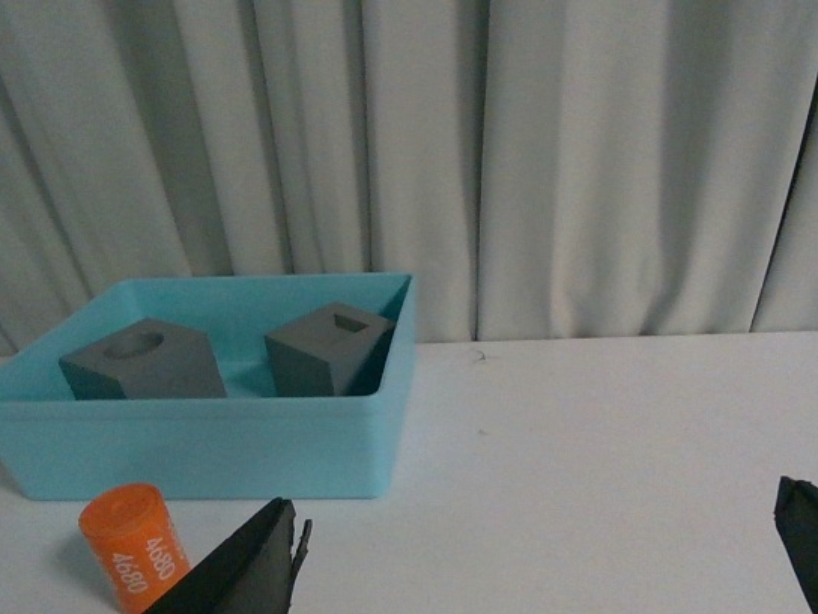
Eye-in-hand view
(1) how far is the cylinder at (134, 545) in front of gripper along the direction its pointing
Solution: Approx. 179 mm
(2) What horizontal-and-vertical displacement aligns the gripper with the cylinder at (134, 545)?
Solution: Left 207 mm / down 201 mm
